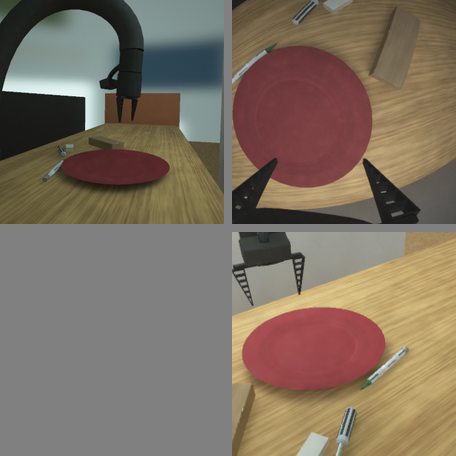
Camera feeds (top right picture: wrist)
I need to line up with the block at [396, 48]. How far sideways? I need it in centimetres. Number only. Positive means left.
-11.3
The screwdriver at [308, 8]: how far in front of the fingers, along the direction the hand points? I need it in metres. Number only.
0.112
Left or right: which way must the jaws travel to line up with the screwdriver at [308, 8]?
left
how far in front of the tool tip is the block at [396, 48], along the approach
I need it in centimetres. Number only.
9.1
